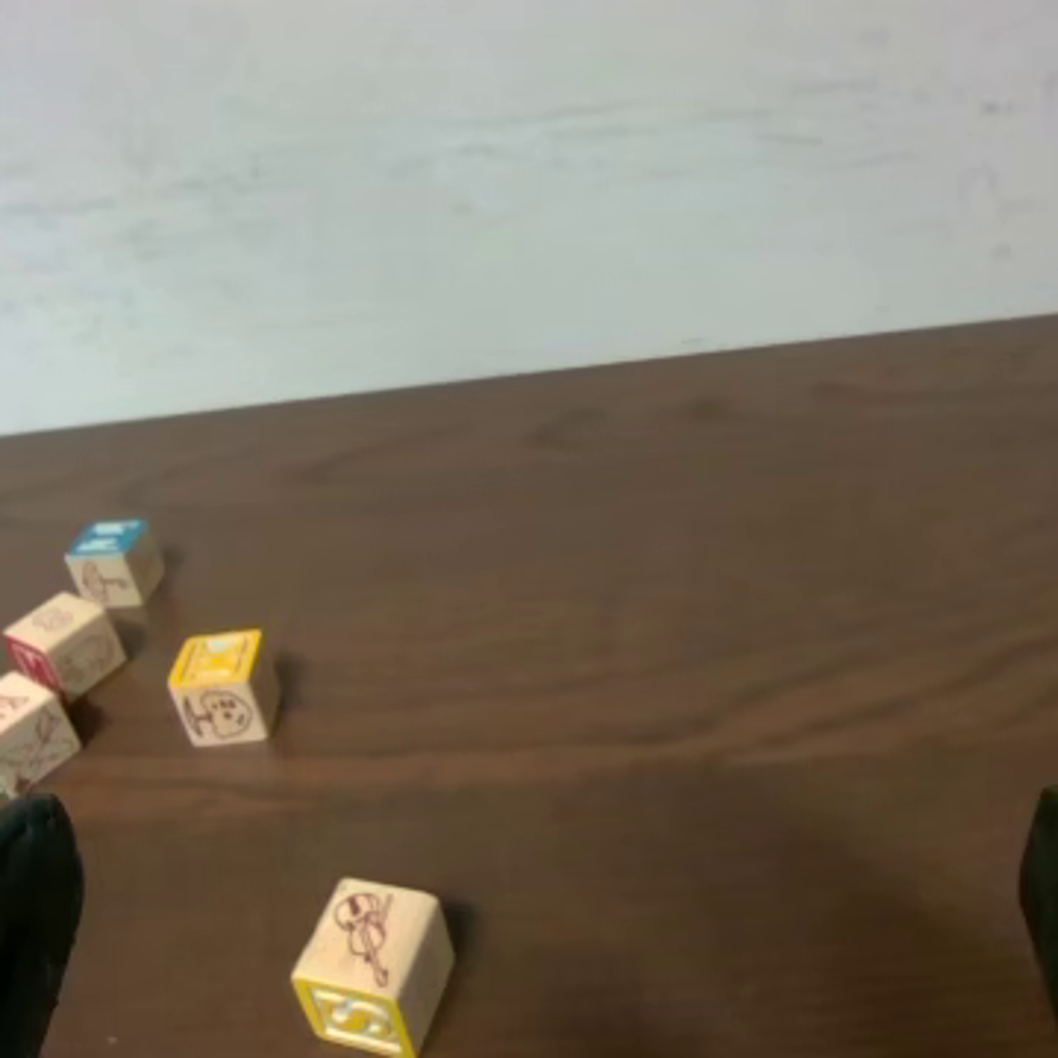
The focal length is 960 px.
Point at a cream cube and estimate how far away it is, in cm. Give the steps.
Location: (60, 642)
Edge pixels: (39, 607), (91, 685)
Span in the image = sqrt((91 - 39)**2 + (685 - 607)**2) = 94 px
Actual span ~ 3.8 cm
Distance = focal length * actual span / span in the image = 960 * 3.8 / 94 = 38.8 cm
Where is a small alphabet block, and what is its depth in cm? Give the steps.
Location: (380, 956)
Edge pixels: (311, 945), (442, 988)
Span in the image = sqrt((442 - 311)**2 + (988 - 945)**2) = 138 px
Actual span ~ 3.7 cm
Distance = focal length * actual span / span in the image = 960 * 3.7 / 138 = 25.7 cm
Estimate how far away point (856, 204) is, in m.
0.56
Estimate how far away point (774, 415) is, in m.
0.53
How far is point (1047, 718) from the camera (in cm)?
32.1
